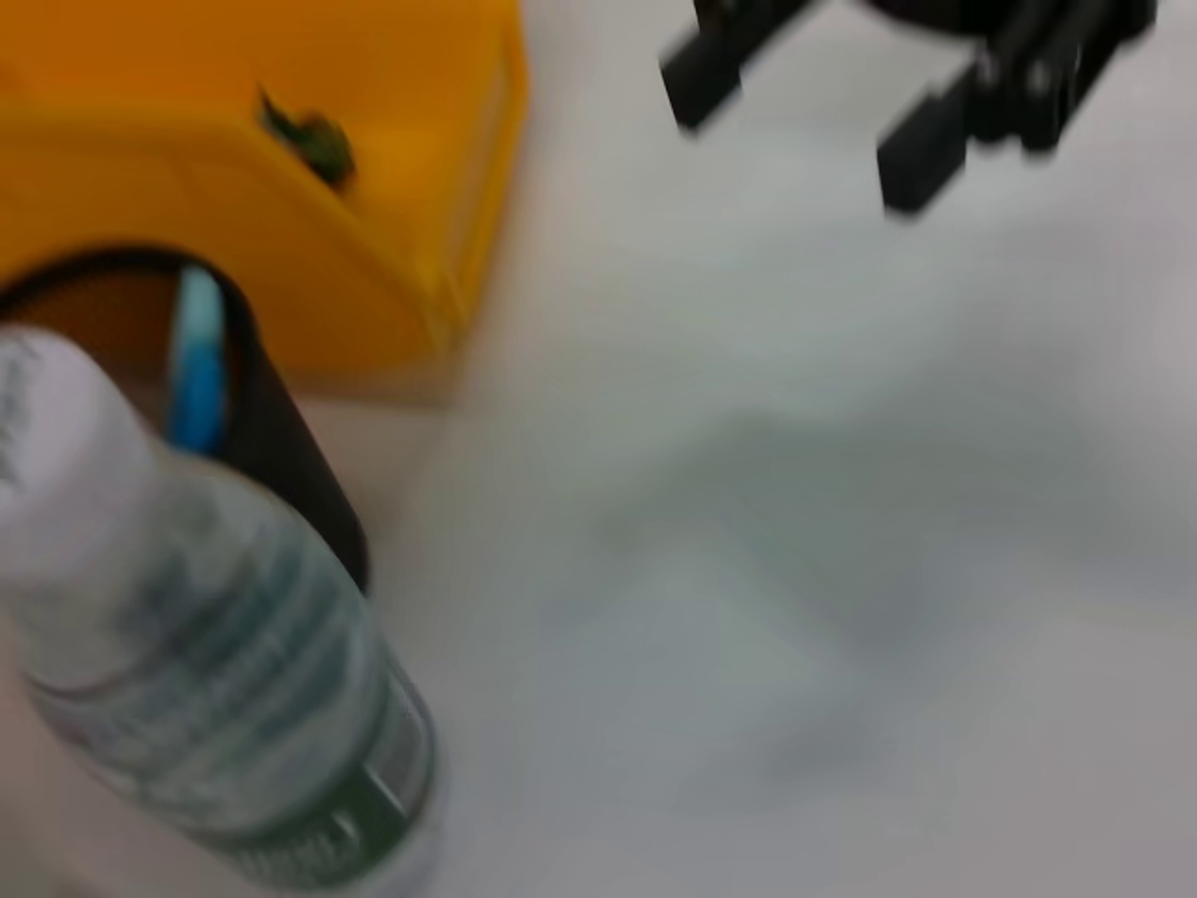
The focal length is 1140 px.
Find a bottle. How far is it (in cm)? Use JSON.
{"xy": [208, 655], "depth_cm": 19.1}
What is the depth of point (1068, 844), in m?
0.27
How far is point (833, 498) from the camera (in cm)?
32.7
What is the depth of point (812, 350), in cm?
35.5
